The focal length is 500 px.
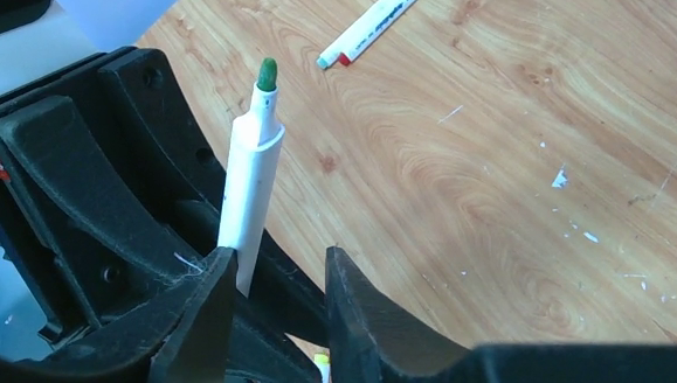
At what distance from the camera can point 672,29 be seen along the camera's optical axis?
0.345 metres

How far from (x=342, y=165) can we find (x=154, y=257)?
27.4 cm

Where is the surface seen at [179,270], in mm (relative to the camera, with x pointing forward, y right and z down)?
(151, -49, 24)

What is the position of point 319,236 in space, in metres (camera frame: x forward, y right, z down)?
(0.396, -0.015, 0.035)

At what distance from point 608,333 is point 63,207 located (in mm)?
288

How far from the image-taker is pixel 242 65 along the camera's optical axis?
51.1cm

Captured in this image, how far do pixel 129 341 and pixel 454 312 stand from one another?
11.10 inches

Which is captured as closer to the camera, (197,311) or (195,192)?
(197,311)

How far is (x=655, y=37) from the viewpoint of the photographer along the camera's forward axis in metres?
0.347

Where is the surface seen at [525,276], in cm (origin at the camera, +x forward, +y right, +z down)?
(32.3, 11.6, 5.3)

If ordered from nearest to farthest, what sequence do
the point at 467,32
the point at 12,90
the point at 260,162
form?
the point at 260,162
the point at 12,90
the point at 467,32

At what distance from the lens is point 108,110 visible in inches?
6.33

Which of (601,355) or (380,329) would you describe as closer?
(601,355)

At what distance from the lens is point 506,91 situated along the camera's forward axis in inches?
14.84

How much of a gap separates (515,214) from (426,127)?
0.097m

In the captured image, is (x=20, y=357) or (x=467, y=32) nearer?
(x=467, y=32)

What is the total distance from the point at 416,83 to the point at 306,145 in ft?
0.343

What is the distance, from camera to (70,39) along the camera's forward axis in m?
0.162

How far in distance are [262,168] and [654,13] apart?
34.6cm

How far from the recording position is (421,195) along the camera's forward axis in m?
0.374

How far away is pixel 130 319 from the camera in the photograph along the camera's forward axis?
0.290 feet

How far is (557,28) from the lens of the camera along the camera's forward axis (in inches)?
14.94

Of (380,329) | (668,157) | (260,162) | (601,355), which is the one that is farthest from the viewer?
(668,157)
